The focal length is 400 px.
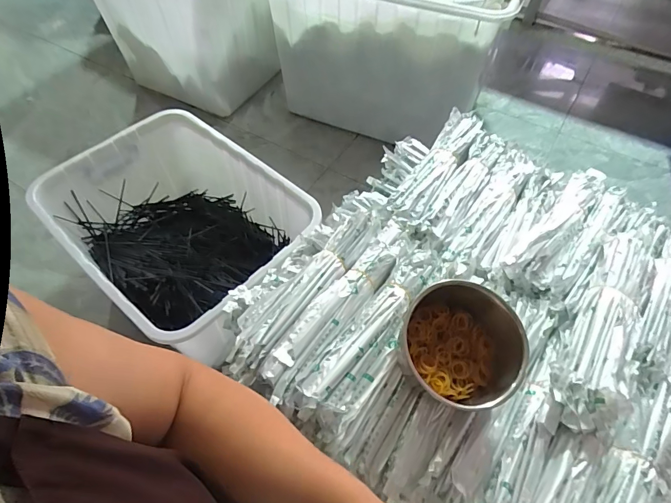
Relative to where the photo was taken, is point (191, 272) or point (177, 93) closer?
point (191, 272)

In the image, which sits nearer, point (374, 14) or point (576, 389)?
point (576, 389)

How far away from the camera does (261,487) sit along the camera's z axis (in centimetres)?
29.8

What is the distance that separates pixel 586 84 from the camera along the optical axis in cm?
229.8

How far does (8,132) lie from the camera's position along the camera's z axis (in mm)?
1747

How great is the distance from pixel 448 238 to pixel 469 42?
1001 mm

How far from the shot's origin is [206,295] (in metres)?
1.16

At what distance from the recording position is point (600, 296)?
510 millimetres

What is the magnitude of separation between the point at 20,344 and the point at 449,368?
0.41 metres

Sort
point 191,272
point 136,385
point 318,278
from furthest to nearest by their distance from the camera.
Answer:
1. point 191,272
2. point 318,278
3. point 136,385

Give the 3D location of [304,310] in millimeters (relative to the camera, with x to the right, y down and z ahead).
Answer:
(-39, 76, 519)

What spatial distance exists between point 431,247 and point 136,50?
1.89 metres

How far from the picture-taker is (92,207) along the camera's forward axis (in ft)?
4.05

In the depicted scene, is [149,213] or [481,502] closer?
[481,502]

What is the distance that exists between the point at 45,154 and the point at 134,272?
1.05 meters

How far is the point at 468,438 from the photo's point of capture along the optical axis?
17.43 inches

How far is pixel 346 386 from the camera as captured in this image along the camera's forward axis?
46.6 centimetres

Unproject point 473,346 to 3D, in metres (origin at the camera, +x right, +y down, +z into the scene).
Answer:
(0.164, 0.113, 0.481)

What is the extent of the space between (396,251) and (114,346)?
1.259ft

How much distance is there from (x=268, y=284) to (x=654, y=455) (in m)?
0.50

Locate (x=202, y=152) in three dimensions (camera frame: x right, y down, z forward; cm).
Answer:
(-43.2, -32.3, 131.3)

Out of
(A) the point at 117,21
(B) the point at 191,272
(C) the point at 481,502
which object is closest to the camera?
(C) the point at 481,502

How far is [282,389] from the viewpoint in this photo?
469 millimetres
